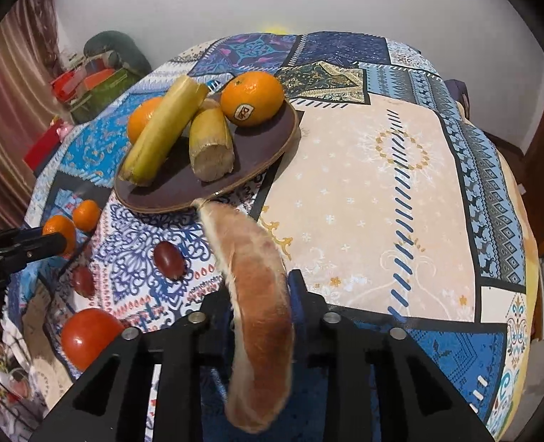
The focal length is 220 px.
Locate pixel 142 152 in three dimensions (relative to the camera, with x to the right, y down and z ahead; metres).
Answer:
(-0.108, -0.058, 0.155)

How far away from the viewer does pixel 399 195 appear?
0.479ft

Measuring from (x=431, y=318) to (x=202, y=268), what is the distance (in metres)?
0.15

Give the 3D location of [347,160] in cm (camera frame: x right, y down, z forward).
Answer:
(6.2, -4.9, 17.0)

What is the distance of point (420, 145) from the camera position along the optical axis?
0.557 ft

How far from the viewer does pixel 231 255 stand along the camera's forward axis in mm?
95

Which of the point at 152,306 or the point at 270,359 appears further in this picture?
the point at 152,306

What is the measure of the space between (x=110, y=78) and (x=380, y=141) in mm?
1610

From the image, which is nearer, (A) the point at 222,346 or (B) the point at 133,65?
(A) the point at 222,346

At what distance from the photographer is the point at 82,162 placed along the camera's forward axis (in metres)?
0.24

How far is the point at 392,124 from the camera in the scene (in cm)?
19.0

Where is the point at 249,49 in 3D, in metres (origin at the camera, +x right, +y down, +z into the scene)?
(-0.045, -0.398, 0.397)

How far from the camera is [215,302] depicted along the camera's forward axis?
0.09 meters

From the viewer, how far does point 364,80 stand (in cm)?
28.3

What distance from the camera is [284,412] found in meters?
0.08

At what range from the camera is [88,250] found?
6.16 inches

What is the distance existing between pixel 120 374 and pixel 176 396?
0.02 meters

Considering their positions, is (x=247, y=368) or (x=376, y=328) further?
(x=376, y=328)

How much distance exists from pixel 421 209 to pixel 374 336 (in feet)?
0.37

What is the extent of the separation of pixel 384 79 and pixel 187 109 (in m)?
0.34

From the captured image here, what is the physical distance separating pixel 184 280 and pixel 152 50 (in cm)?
164.8

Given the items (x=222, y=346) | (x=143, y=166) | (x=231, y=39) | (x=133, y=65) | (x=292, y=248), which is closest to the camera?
(x=222, y=346)

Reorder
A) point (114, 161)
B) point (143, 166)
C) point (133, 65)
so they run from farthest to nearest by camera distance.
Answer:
point (133, 65) > point (114, 161) > point (143, 166)
